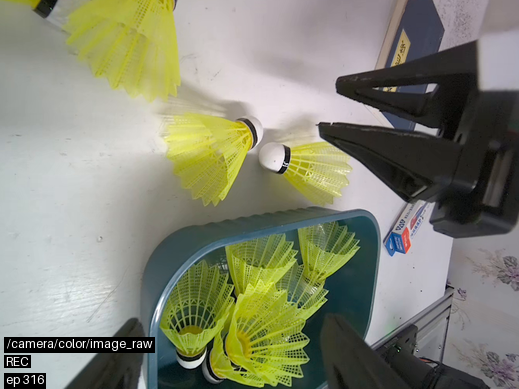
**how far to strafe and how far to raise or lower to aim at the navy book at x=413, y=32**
24.0 centimeters to the right / 9.7 centimeters up

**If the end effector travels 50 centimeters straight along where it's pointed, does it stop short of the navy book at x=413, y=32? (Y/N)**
N

